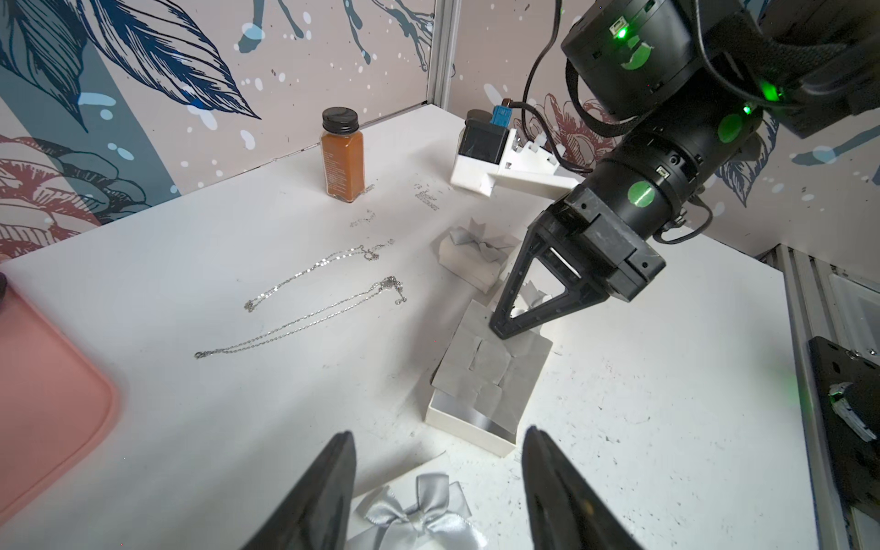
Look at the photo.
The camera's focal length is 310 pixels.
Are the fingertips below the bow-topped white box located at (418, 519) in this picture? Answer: No.
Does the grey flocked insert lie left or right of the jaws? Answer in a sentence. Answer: Compared with the jaws, the grey flocked insert is off to the right.
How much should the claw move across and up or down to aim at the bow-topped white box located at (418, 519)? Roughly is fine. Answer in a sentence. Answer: The lateral and vertical move bringing the gripper in line with the bow-topped white box is 0 in to the left and 5 in down.
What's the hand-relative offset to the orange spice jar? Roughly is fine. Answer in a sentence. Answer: To land the fingertips on the orange spice jar, translate the gripper 5 in to the left, 1 in up and 14 in forward.
